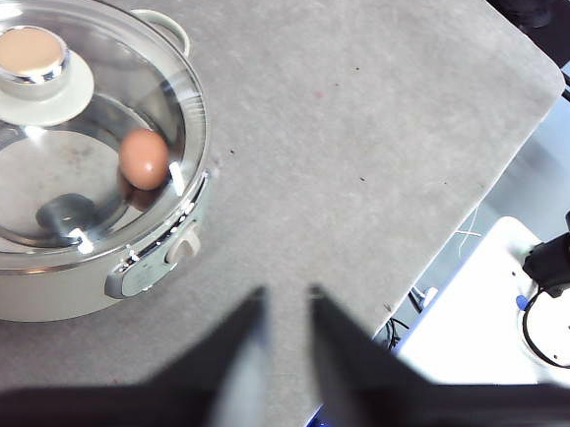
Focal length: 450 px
Q: Find the lid and give the pixel.
A: (85, 168)
Q: Give a pixel on an orange-brown egg, and its distance along the optical axis in cm.
A: (143, 157), 38.2 centimeters
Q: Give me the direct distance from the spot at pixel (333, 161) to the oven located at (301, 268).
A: I can't answer that: there isn't an oven in the photo.
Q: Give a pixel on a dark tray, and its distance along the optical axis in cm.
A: I don't see any dark tray in this image.
Q: What's the z-distance of the pot located at (25, 291) from the camera?
A: 29.3 centimeters
Q: Kindly provide the distance between the spot at pixel (376, 352) and the spot at pixel (118, 255).
A: 24.5 centimeters
Q: Depth reading at the spot at pixel (191, 377)?
A: 8.0 centimeters
